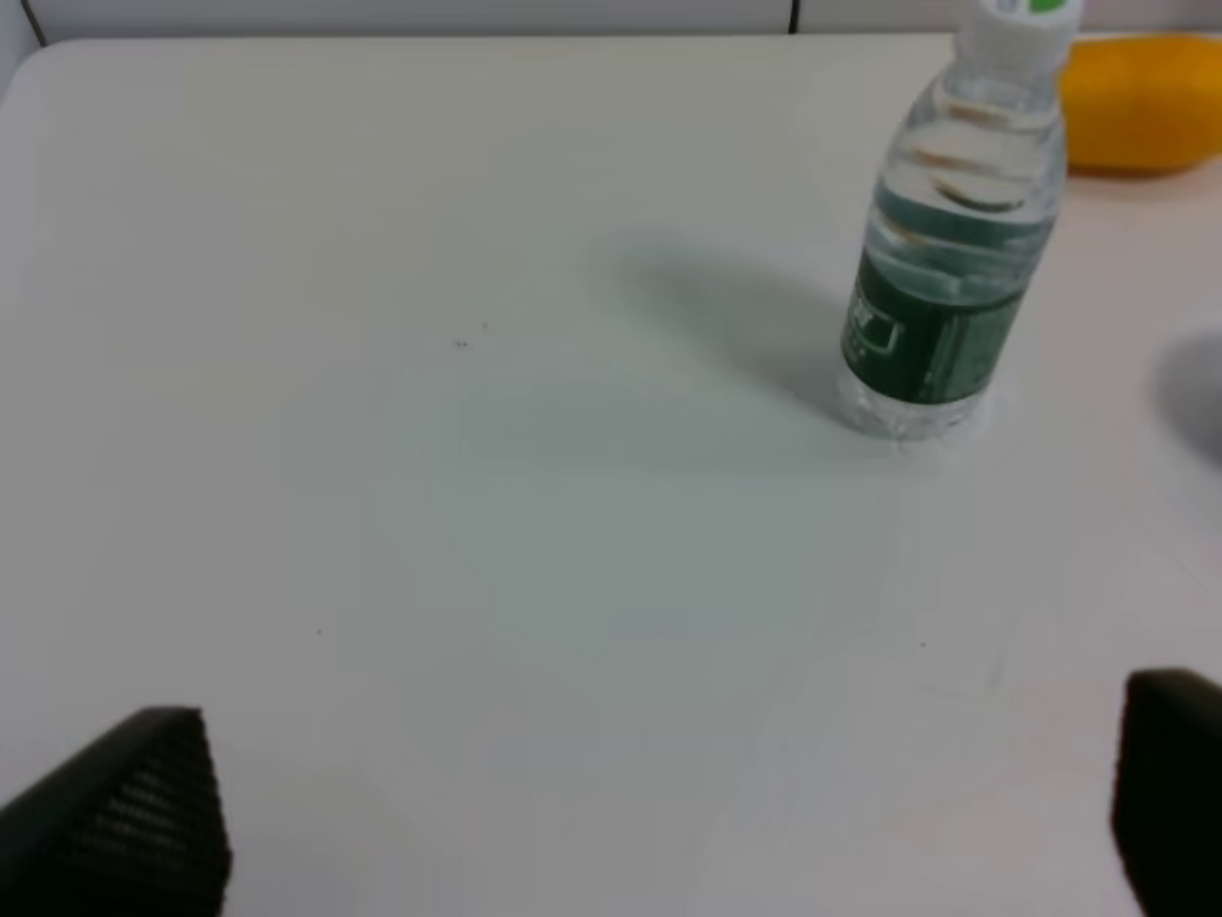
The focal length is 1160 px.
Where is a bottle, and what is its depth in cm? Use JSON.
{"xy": [969, 190], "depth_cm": 35.1}
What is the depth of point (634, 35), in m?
0.63
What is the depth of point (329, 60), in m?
0.61
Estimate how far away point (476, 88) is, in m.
0.59
